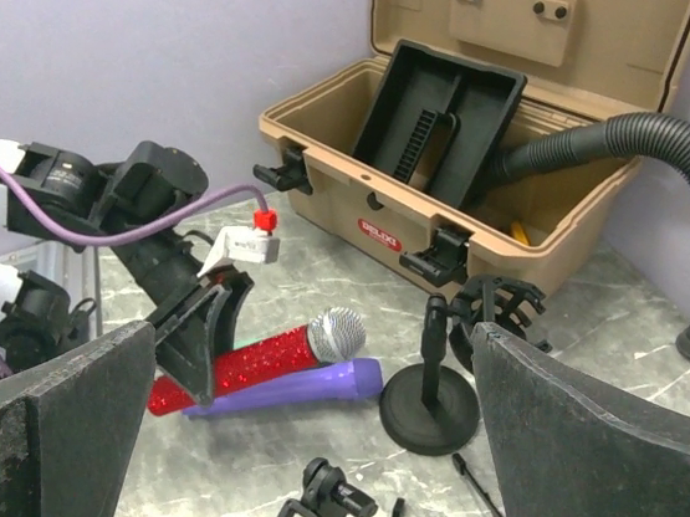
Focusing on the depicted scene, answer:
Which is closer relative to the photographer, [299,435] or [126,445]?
[126,445]

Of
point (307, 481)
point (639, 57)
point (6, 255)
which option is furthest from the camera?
point (6, 255)

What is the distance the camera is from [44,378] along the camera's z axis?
0.098 meters

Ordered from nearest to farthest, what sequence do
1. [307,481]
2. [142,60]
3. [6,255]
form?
1. [307,481]
2. [142,60]
3. [6,255]

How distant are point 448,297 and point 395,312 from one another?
0.238 ft

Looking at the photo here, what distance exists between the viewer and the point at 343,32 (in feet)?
2.766

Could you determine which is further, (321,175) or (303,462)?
(321,175)

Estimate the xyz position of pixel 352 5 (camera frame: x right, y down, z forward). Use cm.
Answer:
(1.1, -38.3, 81.9)

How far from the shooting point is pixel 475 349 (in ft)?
0.477

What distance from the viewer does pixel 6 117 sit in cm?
73.9

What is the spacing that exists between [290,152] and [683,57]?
0.455 metres

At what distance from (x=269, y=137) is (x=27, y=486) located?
0.684 m

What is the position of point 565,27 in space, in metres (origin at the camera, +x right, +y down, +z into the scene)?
(0.261, -0.274, 0.648)

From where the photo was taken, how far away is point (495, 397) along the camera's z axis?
12.7 cm

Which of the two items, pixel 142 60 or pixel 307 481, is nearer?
pixel 307 481

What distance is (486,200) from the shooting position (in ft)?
2.615

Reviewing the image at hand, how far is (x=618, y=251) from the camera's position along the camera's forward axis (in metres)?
0.758

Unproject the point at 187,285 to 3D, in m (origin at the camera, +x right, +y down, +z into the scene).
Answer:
(-0.145, 0.025, 0.491)

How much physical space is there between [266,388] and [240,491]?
0.364 feet

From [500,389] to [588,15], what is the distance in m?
0.649

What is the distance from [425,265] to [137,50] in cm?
51.4

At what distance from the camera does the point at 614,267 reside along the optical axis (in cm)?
73.9

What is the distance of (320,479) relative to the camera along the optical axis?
0.811 ft
